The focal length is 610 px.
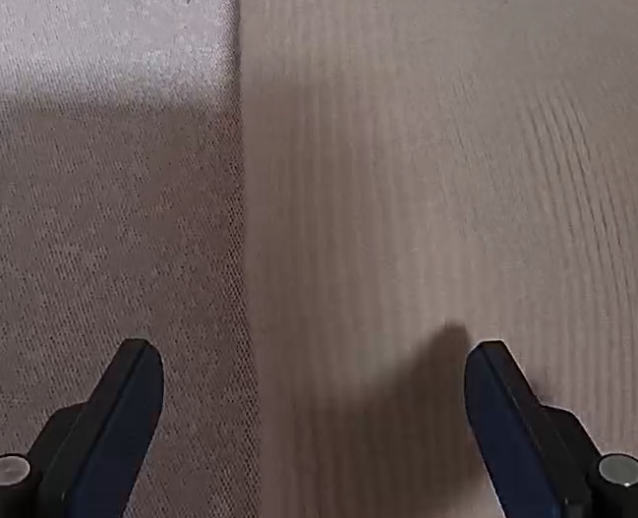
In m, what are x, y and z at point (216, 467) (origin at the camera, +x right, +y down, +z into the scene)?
(-0.030, 0.061, 0.167)

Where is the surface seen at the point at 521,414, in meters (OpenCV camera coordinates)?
(0.034, 0.027, 0.095)

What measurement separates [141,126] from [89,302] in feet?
0.203

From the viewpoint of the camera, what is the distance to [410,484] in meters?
0.144

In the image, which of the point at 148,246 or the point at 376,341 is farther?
the point at 148,246

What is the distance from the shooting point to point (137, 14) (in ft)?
0.664

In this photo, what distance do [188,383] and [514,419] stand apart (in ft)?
0.348

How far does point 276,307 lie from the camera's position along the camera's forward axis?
0.166 metres

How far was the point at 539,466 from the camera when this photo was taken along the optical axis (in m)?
0.082

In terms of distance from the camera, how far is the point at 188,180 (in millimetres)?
193

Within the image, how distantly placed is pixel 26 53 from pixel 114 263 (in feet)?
0.267

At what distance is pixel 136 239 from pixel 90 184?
0.023 metres

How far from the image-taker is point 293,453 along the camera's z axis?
153 mm

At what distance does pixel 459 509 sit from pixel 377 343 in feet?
0.164

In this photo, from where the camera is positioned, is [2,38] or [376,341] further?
[2,38]

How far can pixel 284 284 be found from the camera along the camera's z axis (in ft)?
0.545

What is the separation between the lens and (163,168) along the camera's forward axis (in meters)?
0.190

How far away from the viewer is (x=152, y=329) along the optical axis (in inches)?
6.82

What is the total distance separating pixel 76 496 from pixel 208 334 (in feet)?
0.354

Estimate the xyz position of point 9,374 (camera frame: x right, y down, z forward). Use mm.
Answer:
(-86, 34, 151)
